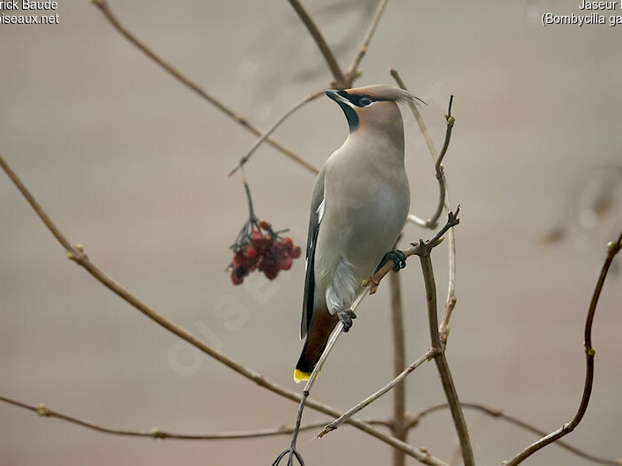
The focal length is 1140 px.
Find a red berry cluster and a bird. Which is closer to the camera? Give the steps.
Red berry cluster: pixel (262, 253), depth ≈ 73.0 cm
Bird: pixel (354, 214), depth ≈ 63.3 cm
Depths: 63.3 < 73.0
Closer: bird
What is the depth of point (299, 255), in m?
0.743
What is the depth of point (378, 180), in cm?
61.4
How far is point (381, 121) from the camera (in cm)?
60.3
